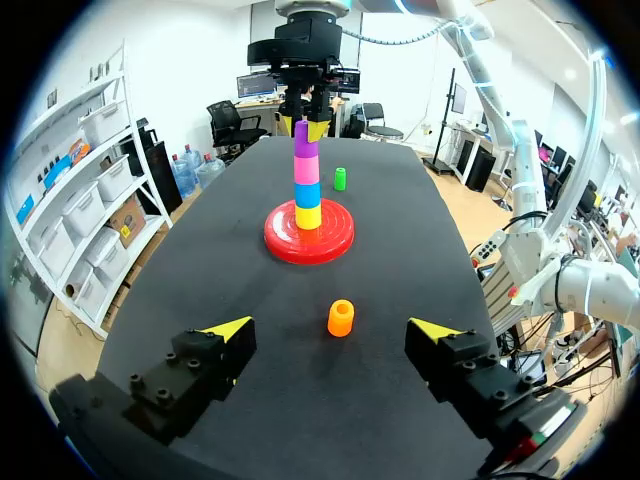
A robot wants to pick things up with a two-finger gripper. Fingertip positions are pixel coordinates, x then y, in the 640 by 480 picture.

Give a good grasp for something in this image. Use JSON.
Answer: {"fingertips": [[320, 317], [359, 324]]}

